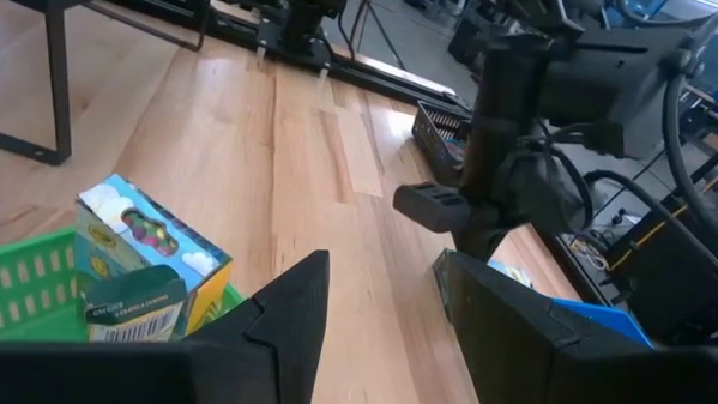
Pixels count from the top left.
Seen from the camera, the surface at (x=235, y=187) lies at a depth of 374 millimeters.
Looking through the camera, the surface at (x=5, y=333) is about 207 millimeters away.
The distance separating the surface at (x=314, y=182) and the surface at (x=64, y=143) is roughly 226 millimeters.
